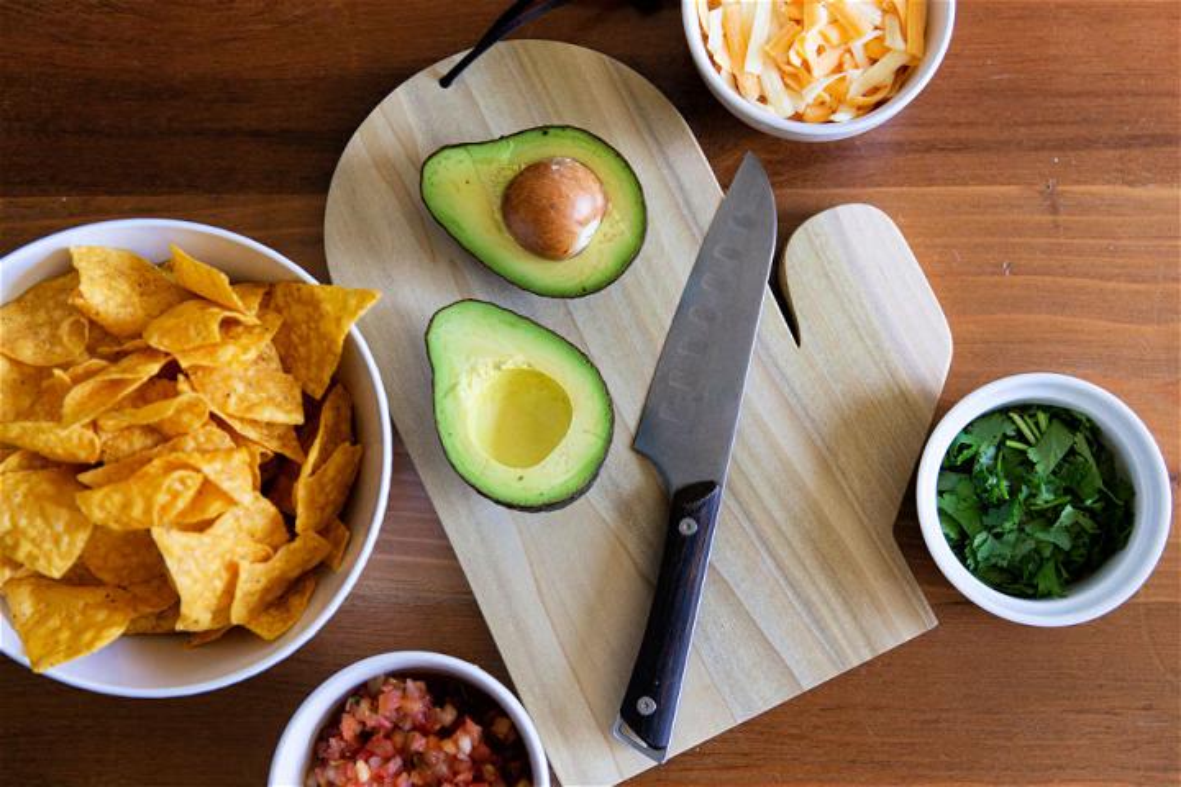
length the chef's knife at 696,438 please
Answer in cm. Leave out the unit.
27.0

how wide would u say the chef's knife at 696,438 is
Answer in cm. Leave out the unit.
4.0

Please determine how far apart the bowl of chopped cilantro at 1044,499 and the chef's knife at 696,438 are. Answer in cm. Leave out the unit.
15.5

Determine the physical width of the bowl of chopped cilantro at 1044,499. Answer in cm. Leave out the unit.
10.9

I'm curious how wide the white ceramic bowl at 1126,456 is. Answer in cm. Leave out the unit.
11.1

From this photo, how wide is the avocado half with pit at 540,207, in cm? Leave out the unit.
7.2

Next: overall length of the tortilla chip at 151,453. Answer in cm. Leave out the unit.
6.3

